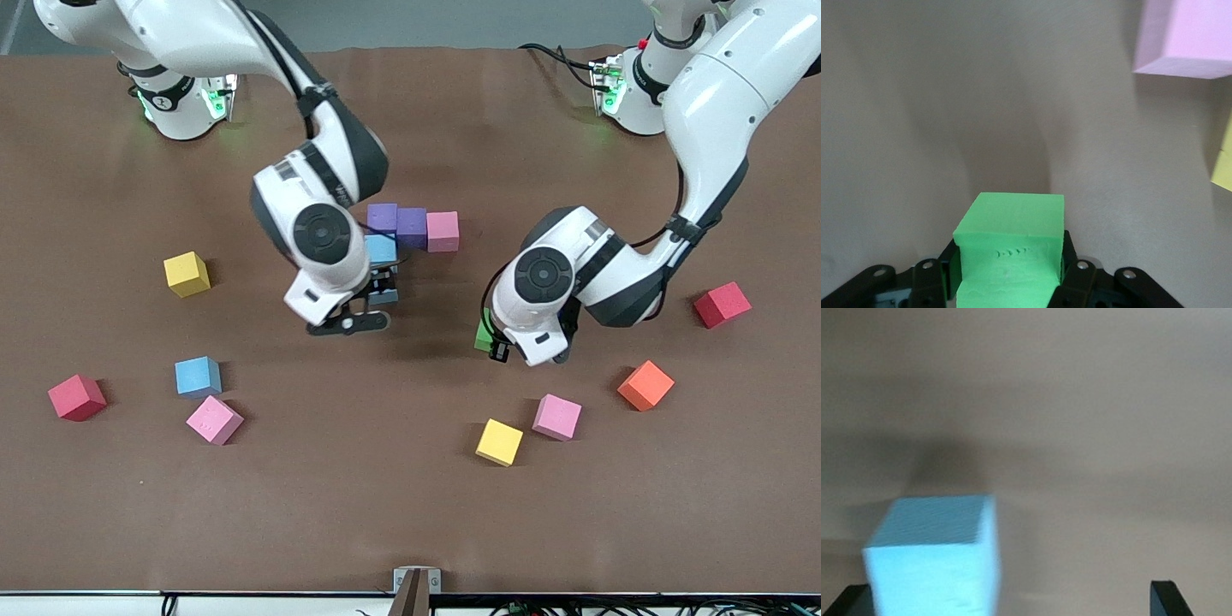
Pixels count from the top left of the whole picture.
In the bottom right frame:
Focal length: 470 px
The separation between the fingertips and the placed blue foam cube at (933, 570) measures 9 cm.
